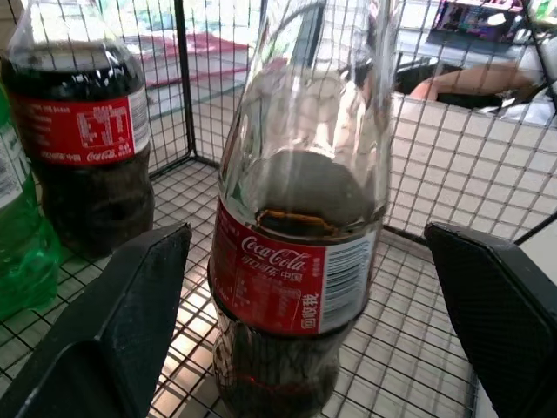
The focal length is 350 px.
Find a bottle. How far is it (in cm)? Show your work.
Pixel: (298, 257)
Edge pixels: (220, 197), (382, 216)
Size in pixels = √((382 - 220)² + (216 - 197)²) = 163 px
Real size ≈ 4.3 cm
Depth = focal length · real size / size in pixels = 350 · 4.3 / 163 = 9.2 cm
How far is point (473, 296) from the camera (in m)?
0.075
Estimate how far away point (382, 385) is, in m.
0.162
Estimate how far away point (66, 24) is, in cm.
15.0
